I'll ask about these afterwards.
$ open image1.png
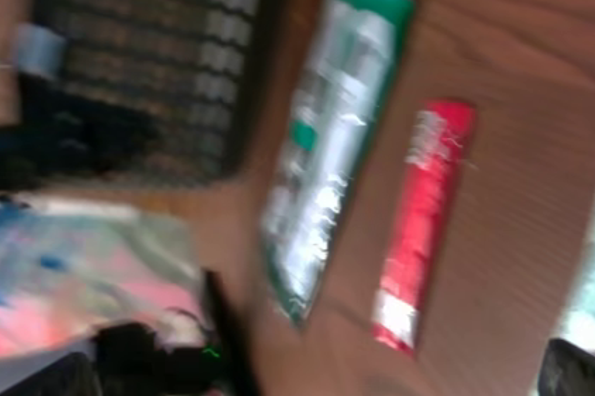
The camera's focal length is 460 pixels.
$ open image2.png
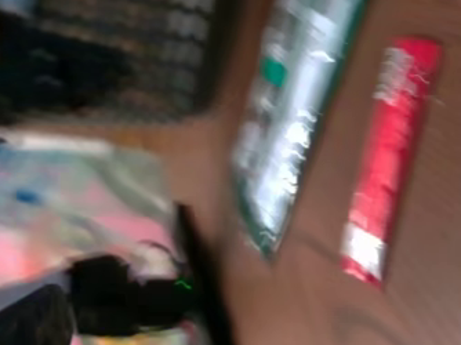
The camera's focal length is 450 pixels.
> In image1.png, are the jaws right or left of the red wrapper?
Left
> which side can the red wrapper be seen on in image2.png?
Right
